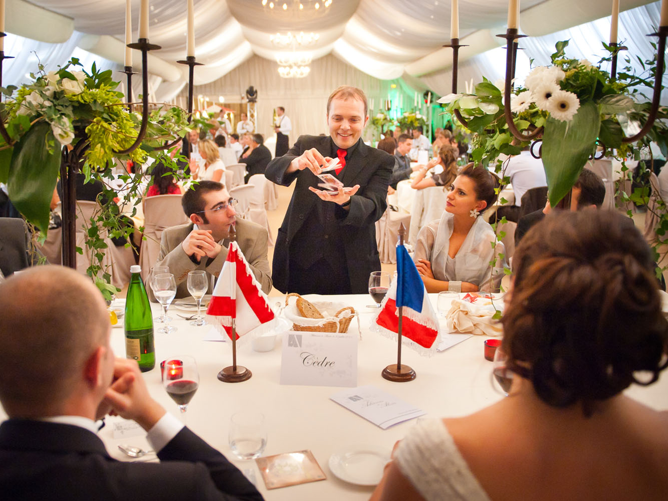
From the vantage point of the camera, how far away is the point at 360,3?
397 inches

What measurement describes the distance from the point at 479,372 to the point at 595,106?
79cm

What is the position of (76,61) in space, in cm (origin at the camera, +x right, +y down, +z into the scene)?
(-72, -53, 156)

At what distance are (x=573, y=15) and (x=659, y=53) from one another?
19.4ft

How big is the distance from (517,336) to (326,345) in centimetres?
82

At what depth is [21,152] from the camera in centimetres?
147

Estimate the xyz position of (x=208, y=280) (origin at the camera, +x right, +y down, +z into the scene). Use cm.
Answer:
(-47, 11, 211)

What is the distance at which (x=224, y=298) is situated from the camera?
5.15ft

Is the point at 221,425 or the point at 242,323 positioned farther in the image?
the point at 242,323

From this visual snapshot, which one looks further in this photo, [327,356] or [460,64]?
[460,64]

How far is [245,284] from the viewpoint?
1.59 m

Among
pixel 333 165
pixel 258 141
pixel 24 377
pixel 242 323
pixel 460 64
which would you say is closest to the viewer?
pixel 24 377

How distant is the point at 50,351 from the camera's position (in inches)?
32.7

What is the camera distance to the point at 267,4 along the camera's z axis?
27.3 ft

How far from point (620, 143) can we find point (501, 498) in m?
1.11

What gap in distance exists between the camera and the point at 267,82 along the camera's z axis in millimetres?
18880

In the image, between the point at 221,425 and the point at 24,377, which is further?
the point at 221,425

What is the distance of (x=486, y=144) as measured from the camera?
172 centimetres

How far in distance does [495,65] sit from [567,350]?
11.8m

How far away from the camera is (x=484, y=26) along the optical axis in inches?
331

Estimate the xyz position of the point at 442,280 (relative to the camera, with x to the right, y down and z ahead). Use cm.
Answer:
(54, 15, 278)

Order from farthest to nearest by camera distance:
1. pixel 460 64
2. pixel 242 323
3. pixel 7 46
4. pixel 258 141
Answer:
pixel 460 64 → pixel 258 141 → pixel 7 46 → pixel 242 323

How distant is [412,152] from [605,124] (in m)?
8.90
